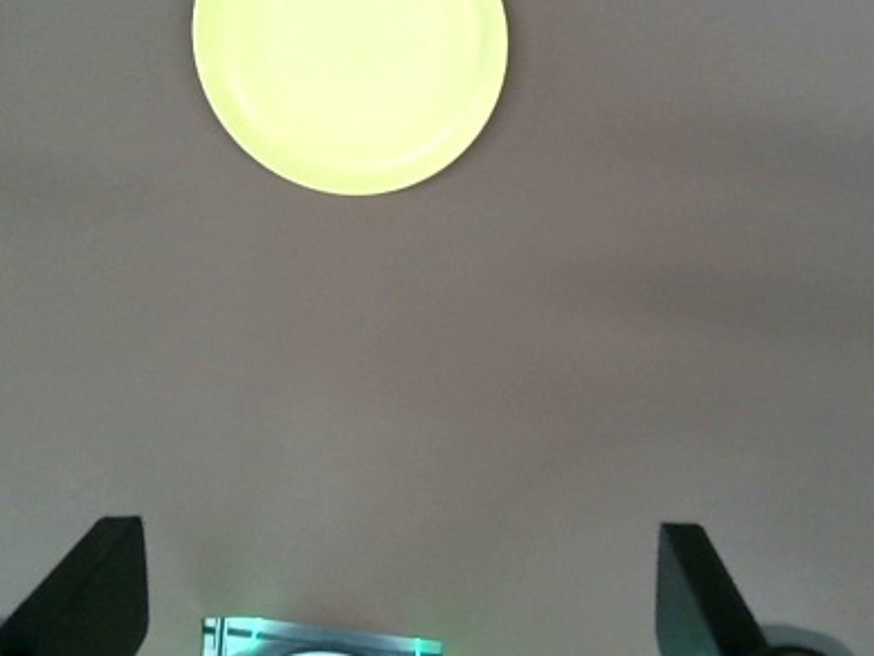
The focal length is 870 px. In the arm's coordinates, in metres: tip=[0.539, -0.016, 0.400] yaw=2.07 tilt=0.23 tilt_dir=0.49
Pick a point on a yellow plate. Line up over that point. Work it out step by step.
Yellow plate: pixel (351, 28)
Spot straight below the gripper: (443, 103)
Offset right in the picture ≈ -0.054 m
Offset up in the picture ≈ 0.047 m
Picture right, in the arm's axes = (cos(yaw), sin(yaw)) = (cos(2.07), sin(2.07)) = (-0.479, 0.878)
Picture up, in the arm's axes = (-sin(yaw), cos(yaw)) = (-0.878, -0.479)
Move = offset right * picture right + offset up * picture up = -0.054 * (-0.479, 0.878) + 0.047 * (-0.878, -0.479) = (-0.015, -0.070) m
New position = tip + move = (0.539, -0.016) + (-0.015, -0.070) = (0.524, -0.086) m
Distance to move = sqrt((-0.015)^2 + (-0.070)^2) = 0.072 m
Lined up to begin with (within 0.02 m)? 0.072 >= 0.02, so no
